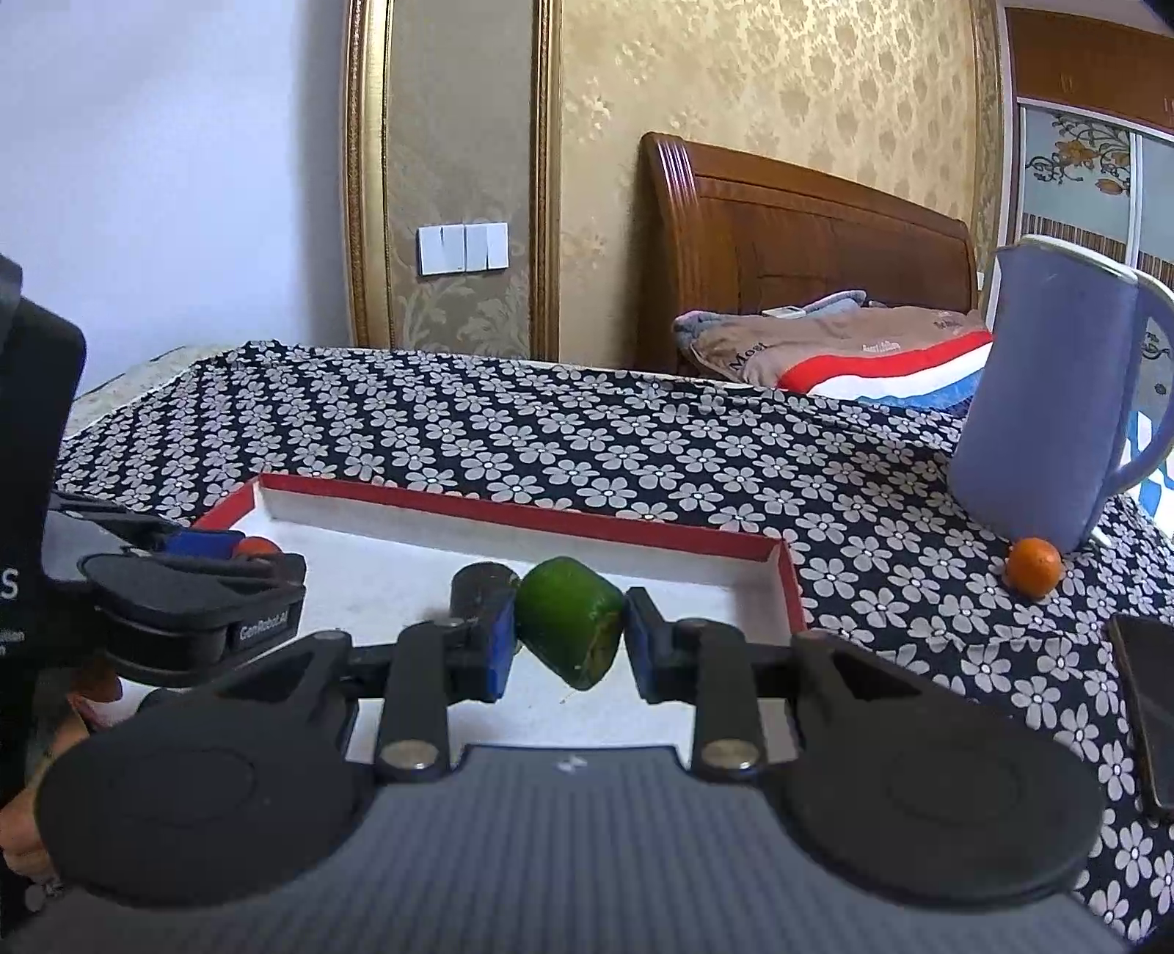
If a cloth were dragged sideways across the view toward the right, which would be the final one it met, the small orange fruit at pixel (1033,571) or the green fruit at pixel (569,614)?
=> the small orange fruit
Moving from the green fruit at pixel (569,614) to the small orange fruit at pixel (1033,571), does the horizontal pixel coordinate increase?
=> yes
